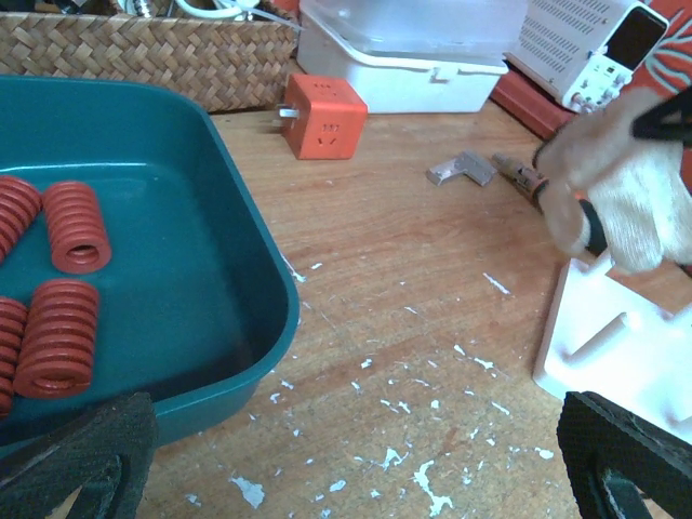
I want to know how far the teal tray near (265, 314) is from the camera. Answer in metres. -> 0.23 m
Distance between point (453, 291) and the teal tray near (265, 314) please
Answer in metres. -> 0.17 m
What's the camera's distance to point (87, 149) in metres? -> 0.30 m
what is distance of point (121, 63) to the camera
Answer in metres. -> 0.32 m
